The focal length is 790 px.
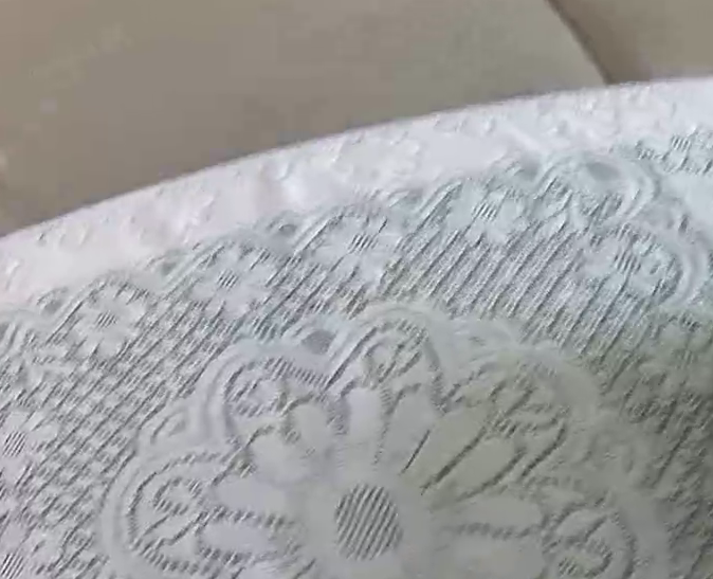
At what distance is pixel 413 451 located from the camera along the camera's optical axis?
35.1 centimetres

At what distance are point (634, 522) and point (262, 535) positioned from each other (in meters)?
0.162

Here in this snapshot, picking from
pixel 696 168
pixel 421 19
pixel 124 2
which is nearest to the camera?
pixel 696 168

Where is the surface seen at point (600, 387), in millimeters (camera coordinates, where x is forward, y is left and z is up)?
(362, -116, -46)

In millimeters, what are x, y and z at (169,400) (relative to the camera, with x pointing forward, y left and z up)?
(395, 96, -52)

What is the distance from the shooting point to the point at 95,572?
12.97 inches

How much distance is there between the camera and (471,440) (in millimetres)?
351

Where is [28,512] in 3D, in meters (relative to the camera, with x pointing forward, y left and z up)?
(0.359, 0.168, -0.099)

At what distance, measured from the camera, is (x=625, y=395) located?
35.7 centimetres

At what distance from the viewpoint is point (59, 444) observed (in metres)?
0.386

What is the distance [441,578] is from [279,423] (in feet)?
0.366

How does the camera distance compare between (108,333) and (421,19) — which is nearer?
(108,333)

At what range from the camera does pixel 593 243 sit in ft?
1.423

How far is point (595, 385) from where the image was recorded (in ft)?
1.191

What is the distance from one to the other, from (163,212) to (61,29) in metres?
0.382

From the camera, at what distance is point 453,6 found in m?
0.684

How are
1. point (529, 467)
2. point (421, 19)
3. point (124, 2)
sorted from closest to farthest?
point (529, 467), point (421, 19), point (124, 2)

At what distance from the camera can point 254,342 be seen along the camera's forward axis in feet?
1.353

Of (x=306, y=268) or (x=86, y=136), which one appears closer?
(x=306, y=268)

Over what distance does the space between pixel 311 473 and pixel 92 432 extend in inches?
4.88

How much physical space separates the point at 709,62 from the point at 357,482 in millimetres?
482

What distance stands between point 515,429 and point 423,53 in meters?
0.376

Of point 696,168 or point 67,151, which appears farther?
point 67,151
